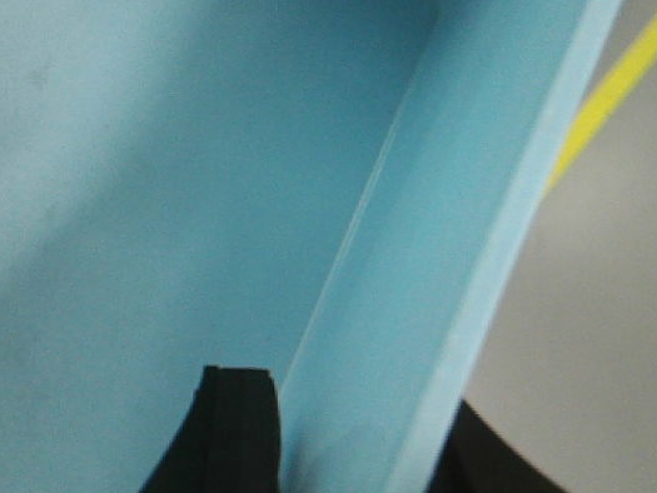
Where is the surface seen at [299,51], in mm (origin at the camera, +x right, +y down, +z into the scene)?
(-9, -61, 194)

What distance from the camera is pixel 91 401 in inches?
7.07

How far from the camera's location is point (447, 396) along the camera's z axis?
7.9 cm

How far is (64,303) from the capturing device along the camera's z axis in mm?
181

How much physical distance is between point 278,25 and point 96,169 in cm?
7.1

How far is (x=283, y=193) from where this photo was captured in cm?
19.0

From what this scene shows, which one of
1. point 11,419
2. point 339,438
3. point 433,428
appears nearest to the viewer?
point 433,428

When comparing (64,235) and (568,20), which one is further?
(64,235)

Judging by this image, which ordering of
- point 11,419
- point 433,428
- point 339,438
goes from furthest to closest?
1. point 11,419
2. point 339,438
3. point 433,428

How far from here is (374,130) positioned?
7.57 inches

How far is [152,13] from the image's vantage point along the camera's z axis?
190 mm

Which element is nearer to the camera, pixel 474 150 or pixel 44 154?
pixel 474 150

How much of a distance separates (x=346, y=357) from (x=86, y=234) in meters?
0.092

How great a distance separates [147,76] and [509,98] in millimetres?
122

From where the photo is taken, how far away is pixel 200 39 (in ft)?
0.628

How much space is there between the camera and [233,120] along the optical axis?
0.192 m

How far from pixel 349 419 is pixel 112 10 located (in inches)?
5.76

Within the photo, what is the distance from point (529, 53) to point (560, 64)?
18 mm

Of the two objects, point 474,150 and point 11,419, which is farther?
point 11,419

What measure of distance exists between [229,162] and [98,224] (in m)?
0.043

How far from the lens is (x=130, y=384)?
18.1 cm

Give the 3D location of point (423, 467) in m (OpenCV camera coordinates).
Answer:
(0.012, 0.028, 0.078)

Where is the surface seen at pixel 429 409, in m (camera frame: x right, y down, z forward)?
(0.013, 0.021, 0.079)
